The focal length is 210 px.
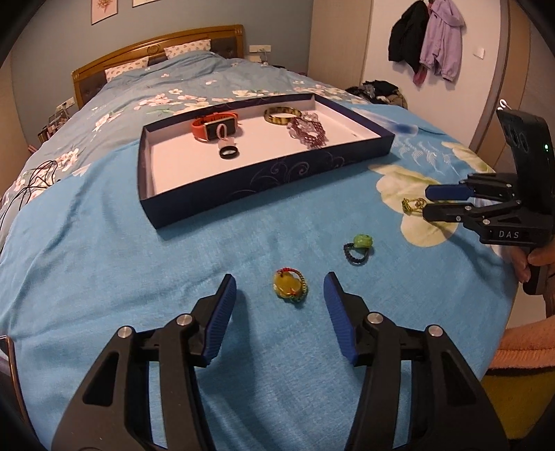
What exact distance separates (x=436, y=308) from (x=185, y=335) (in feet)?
0.531

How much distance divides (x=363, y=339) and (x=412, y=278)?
9.7 centimetres

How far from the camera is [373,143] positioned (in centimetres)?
22.4

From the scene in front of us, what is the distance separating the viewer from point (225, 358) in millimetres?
99

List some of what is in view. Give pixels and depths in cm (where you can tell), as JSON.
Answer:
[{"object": "green stone", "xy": [359, 243], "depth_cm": 14.9}, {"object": "dark blue tray", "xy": [260, 180], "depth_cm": 18.1}, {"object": "orange watch", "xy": [215, 127], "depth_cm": 24.2}, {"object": "black ring", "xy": [229, 153]}, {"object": "gold bangle", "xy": [282, 115]}, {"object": "yellow-stone ring", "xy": [290, 286]}]

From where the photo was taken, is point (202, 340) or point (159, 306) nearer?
point (202, 340)

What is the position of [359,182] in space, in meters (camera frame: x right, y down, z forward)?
(0.083, -0.043, 0.211)

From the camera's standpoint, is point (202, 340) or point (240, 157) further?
point (240, 157)

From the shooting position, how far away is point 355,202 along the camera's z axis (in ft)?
0.618

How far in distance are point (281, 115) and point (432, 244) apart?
29.0 cm

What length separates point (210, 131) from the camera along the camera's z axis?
243mm

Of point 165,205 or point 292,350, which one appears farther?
point 165,205

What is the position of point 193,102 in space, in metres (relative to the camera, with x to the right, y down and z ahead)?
(-0.263, -0.367, 0.535)

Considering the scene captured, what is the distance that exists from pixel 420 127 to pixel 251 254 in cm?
45.3

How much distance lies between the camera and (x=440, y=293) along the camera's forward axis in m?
0.126

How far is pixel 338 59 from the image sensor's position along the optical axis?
1.700m

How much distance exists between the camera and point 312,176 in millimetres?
211

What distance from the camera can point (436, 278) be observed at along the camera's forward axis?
135 mm
